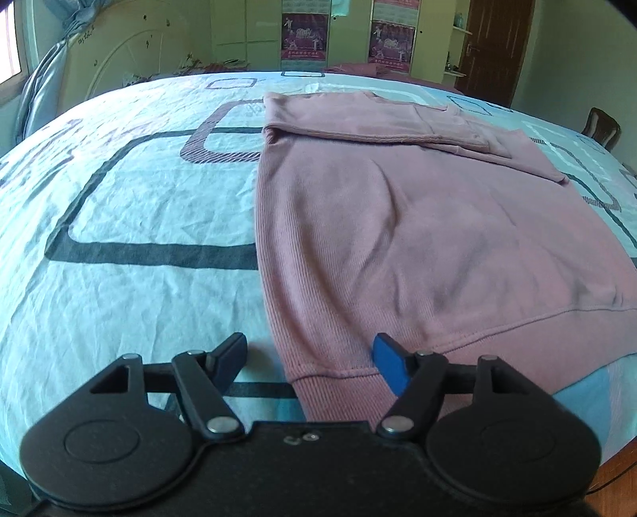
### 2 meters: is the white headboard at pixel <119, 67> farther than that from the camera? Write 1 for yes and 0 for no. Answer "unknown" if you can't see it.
0

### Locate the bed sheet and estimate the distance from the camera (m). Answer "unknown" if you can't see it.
<119, 219>, 0.210 meters

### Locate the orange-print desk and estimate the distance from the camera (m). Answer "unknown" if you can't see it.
unknown

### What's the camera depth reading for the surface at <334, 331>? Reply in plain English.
About 0.157 meters.

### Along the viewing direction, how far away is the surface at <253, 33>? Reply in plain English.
Close to 1.871 meters.

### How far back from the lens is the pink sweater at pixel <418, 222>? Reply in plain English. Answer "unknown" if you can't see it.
Roughly 0.226 meters from the viewpoint.

